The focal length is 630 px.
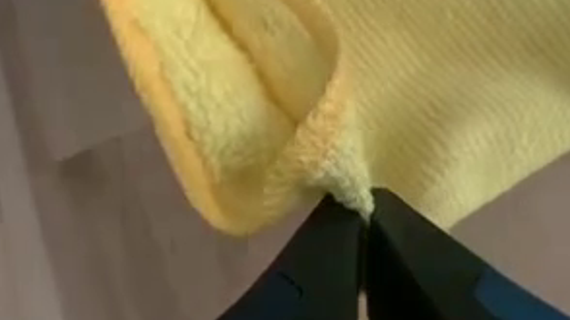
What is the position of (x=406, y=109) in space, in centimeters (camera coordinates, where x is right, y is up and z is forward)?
(2.5, 1.0, 12.7)

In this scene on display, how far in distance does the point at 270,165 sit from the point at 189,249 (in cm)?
5.0

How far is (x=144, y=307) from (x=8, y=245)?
0.140ft

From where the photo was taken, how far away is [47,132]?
0.169m

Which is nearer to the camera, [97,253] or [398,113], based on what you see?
[398,113]

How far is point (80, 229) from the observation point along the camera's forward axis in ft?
0.543

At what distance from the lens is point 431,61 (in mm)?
128

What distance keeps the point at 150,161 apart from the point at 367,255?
8.6 cm

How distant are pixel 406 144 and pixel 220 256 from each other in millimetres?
56

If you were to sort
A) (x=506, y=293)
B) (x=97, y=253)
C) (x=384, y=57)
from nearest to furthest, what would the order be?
(x=506, y=293) → (x=384, y=57) → (x=97, y=253)

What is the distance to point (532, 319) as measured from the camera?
0.063 metres

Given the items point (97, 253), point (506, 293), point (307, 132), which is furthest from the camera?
point (97, 253)

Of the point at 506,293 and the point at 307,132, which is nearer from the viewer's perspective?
the point at 506,293

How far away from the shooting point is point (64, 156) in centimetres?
16.7

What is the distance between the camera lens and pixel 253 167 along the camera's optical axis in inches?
4.76

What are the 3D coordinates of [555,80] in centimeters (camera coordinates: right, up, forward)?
(5.5, 1.6, 12.5)

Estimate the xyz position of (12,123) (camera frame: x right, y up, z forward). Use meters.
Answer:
(-0.074, 0.010, 0.172)

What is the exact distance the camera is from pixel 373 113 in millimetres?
128

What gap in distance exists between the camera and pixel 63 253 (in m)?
0.167

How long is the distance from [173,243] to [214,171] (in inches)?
1.70

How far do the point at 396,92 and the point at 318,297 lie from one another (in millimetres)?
69

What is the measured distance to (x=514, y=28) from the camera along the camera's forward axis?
126 millimetres
